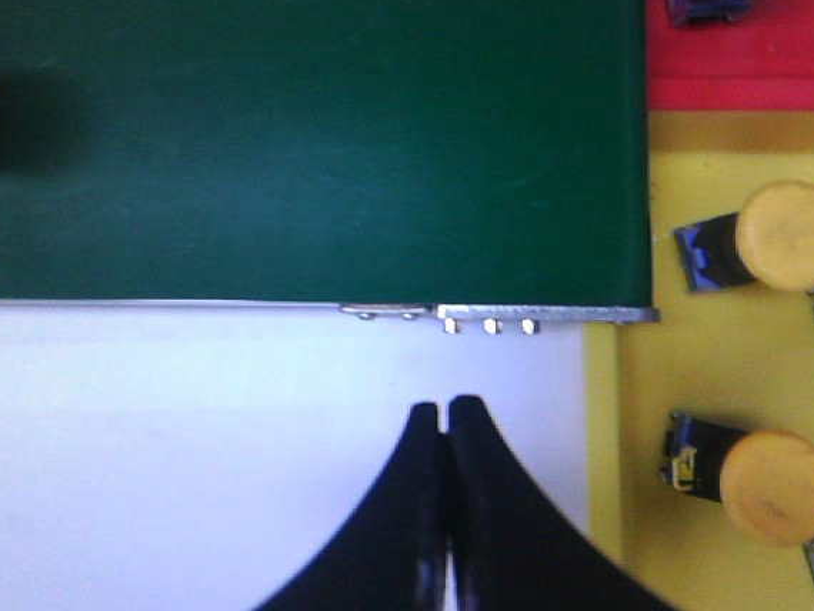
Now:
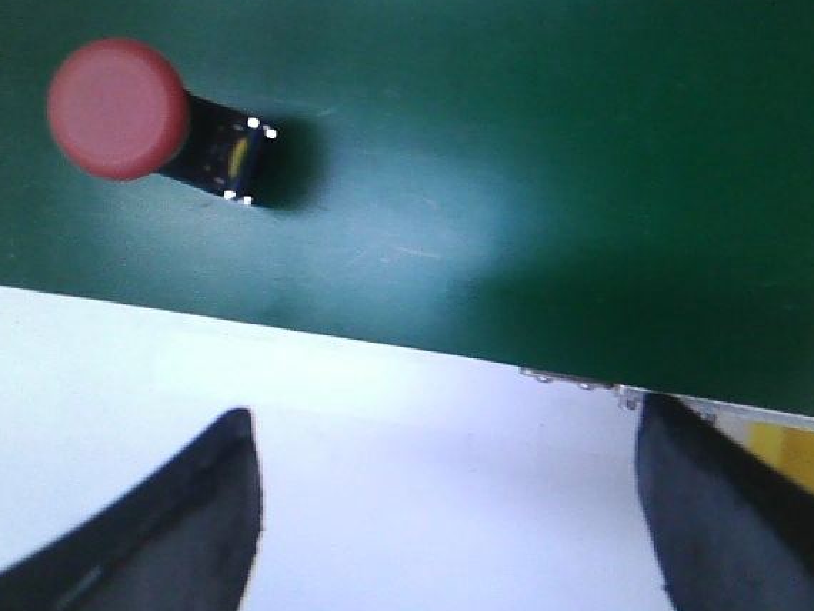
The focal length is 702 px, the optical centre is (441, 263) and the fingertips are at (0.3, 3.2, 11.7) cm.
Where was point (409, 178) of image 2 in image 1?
[145, 124]
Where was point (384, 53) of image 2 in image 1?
out of view
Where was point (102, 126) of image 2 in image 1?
out of view
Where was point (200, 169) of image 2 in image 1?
out of view
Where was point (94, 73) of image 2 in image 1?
out of view
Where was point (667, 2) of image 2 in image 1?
out of view
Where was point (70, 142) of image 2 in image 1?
out of view
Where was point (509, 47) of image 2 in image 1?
out of view
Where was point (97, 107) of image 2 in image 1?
out of view
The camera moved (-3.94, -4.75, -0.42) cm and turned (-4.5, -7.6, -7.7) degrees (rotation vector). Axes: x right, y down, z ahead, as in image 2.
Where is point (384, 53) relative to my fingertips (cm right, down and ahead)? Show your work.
Match in image 1: out of view, so can't triangulate
Estimated depth ≈ 25.6 cm
Right of the camera = (x - centre x) · depth / focal length = (384 - 441) · 25.6 / 702 = -2.1 cm
Down from the camera = (y - centre y) · depth / focal length = (53 - 263) · 25.6 / 702 = -7.7 cm
Offset = (right, down, depth) - fingertips = (-2.1, -7.7, 25.6) - (0.3, 3.2, 11.7) = (-2.4, -10.9, 13.9) cm
Between the fingers? no
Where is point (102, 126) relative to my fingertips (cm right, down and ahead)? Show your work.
Match in image 1: out of view, so can't triangulate
Estimated depth ≈ 18.4 cm
Right of the camera = (x - centre x) · depth / focal length = (102 - 441) · 18.4 / 702 = -8.9 cm
Down from the camera = (y - centre y) · depth / focal length = (126 - 263) · 18.4 / 702 = -3.6 cm
Offset = (right, down, depth) - fingertips = (-8.9, -3.6, 18.4) - (0.3, 3.2, 11.7) = (-9.2, -6.8, 6.7) cm
Between the fingers? no
